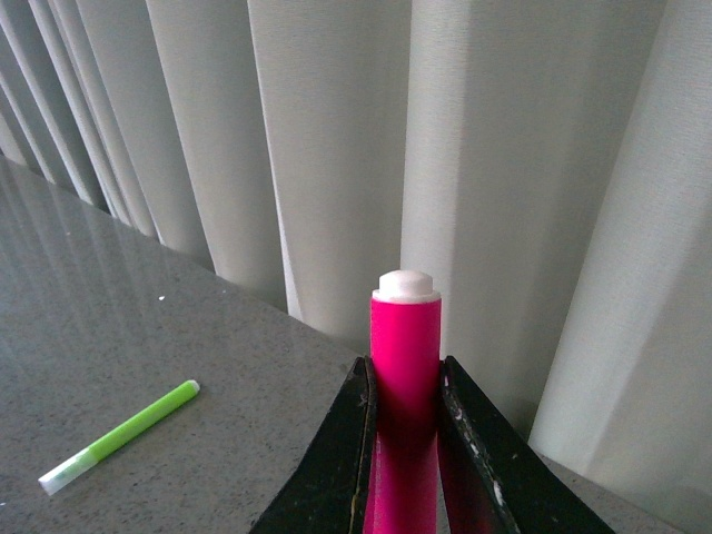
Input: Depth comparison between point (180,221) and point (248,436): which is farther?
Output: point (180,221)
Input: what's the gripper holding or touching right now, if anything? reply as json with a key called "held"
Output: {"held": "pink pen or marker with a white end"}
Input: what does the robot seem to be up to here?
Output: it seems to be picking up or moving pens or markers on a grey surface.
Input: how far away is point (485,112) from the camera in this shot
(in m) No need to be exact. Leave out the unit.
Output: 0.27
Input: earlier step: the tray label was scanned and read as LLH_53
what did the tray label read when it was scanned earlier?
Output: it read LLH_53
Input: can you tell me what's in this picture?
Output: a dark gripper holds a bright pink pen-like object with a white end, while a green and white one lies on a speckled grey surface in front of pale hanging vertical blinds or curtains.
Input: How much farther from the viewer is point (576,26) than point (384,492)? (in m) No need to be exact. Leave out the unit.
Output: 0.15
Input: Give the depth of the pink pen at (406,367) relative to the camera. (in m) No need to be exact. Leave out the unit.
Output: 0.09
